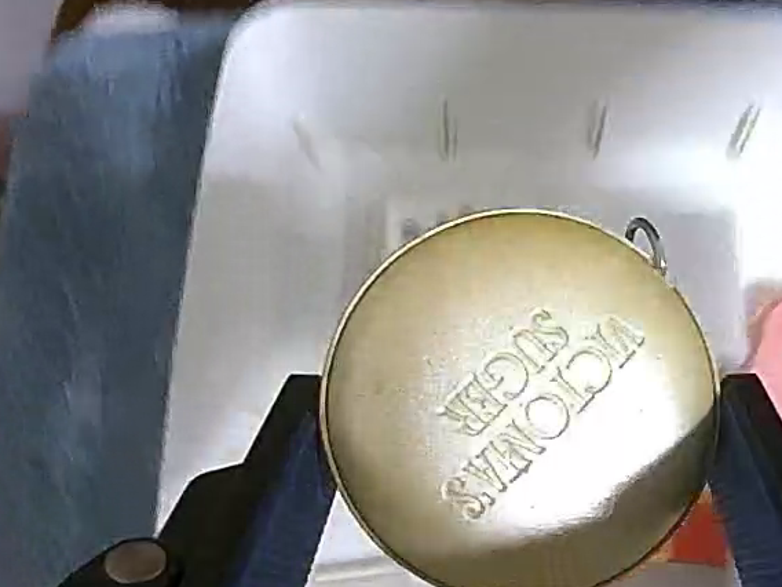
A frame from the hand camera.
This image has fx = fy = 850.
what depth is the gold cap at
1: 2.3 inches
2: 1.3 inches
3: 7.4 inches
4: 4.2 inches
4
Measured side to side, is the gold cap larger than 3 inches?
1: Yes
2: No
2
